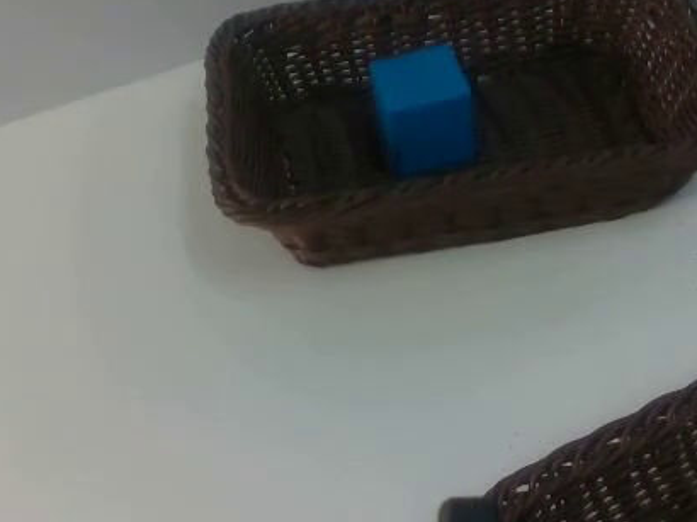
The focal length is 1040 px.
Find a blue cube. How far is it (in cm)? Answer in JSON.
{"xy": [419, 85], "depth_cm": 59.1}
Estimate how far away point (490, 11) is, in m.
0.66
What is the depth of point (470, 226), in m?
0.58
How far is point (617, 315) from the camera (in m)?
0.56
